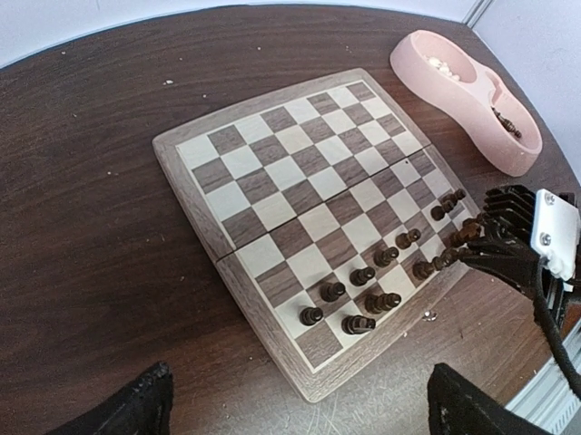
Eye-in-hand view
Input: If you measured from the camera, would the spot at 84,327 or the spot at 502,357 be closer?
Output: the spot at 84,327
Input: How far away from the viewer does the spot at 159,149 sit? Use millimeters. A rough figure will do.
Output: 271 millimetres
Input: Camera-to-spot at 94,356 range? Use millimeters. A rough figure will do.
Output: 213 millimetres
Input: Straight-line distance, the spot at 159,149 to the spot at 427,193? Use millimeters. A rough figure will do.
Output: 284 millimetres
